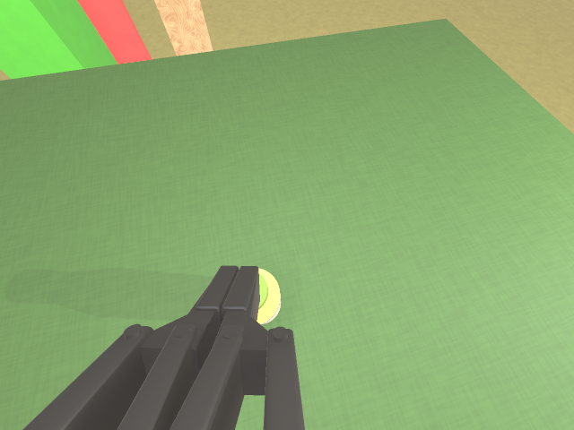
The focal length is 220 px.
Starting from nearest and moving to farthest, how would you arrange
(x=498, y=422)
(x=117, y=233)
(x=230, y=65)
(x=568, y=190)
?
(x=498, y=422) < (x=117, y=233) < (x=568, y=190) < (x=230, y=65)

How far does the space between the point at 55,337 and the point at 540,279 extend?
0.58m

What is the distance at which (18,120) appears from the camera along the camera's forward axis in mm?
387

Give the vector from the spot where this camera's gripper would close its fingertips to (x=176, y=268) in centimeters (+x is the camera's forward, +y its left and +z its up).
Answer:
(17.1, 11.7, -3.3)

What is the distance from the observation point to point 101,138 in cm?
37.2

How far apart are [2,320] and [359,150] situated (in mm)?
511

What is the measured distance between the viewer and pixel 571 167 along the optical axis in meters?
0.36

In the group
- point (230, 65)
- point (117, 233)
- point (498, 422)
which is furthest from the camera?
point (230, 65)

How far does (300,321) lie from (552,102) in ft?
9.43

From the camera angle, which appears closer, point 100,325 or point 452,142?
point 100,325

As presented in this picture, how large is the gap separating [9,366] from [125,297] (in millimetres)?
121

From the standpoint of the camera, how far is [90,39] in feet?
3.46

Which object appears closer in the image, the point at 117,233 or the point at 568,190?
the point at 117,233

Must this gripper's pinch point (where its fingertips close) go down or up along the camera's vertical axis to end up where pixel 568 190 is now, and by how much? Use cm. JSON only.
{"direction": "up", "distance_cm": 7.2}

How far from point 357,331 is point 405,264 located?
0.11m

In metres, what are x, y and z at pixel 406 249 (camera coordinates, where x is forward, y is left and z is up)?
(0.297, -0.160, -0.046)

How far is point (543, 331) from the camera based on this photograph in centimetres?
25.7

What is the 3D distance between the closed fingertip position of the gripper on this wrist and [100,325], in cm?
25.3

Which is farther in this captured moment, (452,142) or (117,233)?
(452,142)

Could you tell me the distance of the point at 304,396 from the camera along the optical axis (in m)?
0.23

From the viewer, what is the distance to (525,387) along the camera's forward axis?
0.767 feet

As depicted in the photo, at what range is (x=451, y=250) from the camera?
0.975 feet

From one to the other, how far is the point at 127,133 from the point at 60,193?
0.440 ft

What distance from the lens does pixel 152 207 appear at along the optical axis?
0.32 meters

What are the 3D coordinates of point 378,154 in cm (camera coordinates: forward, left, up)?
(36.6, -15.0, 10.0)

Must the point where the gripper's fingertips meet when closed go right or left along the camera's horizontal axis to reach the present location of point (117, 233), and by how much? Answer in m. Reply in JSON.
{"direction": "left", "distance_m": 0.205}

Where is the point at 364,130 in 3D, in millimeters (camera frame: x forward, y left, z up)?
(389, -136, 148)
